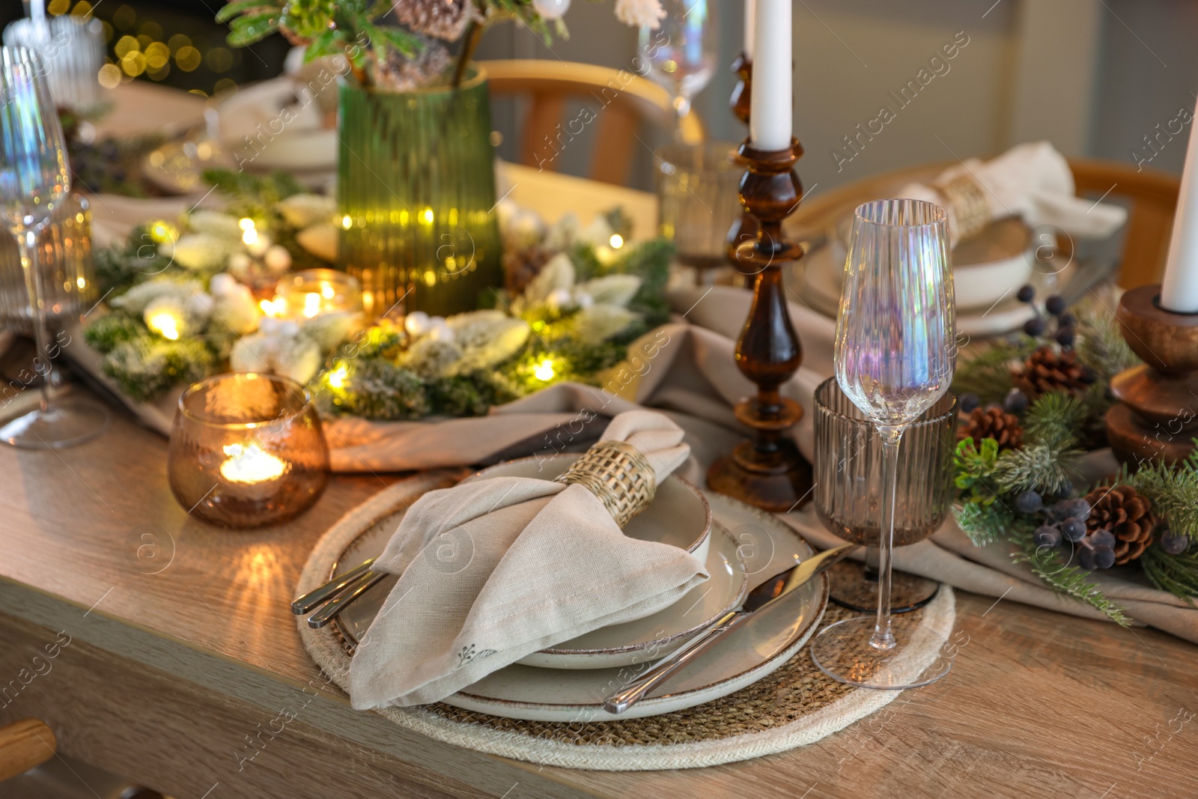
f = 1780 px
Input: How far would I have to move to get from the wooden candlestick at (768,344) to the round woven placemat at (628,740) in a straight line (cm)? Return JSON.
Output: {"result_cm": 31.1}
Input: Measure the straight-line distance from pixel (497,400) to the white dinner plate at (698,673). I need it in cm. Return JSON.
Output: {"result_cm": 34.2}
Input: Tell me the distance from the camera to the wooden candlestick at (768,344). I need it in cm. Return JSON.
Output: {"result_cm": 117.0}
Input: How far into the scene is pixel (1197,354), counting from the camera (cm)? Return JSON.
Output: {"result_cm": 107.4}
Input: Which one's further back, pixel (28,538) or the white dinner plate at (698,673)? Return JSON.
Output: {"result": "pixel (28,538)"}
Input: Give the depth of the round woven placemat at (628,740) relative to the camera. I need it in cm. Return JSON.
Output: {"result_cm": 97.4}
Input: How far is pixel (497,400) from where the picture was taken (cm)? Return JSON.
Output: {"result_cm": 128.1}
